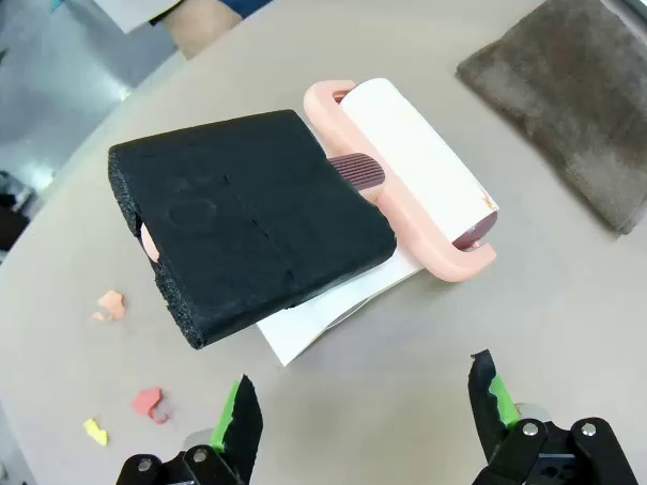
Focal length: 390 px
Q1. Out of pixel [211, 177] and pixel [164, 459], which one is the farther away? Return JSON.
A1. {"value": "pixel [164, 459]"}

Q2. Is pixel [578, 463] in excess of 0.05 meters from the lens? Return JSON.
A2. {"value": true}

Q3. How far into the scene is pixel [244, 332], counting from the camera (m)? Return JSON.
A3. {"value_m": 0.249}

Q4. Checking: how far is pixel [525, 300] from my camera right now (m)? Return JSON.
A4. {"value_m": 0.220}

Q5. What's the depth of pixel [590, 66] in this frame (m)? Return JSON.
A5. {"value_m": 0.226}

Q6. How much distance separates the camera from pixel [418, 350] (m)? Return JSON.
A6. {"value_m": 0.227}

